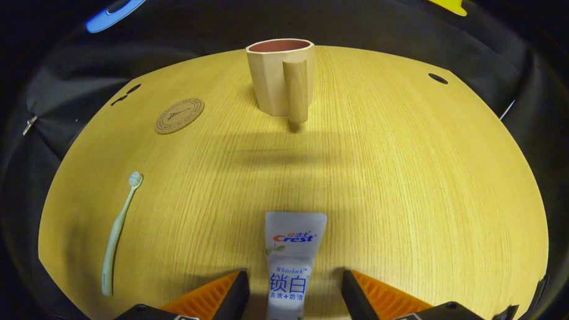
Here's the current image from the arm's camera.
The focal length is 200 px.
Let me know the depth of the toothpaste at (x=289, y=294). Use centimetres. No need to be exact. I'd say 11 centimetres.
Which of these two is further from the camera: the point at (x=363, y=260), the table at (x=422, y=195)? The table at (x=422, y=195) is further away.
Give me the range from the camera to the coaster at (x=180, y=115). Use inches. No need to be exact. It's about 12 inches away.
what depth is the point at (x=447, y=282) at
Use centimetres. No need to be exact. Approximately 10 centimetres.
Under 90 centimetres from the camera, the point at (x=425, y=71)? Yes
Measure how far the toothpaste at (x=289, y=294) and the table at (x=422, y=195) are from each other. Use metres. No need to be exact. 0.17 metres or so.
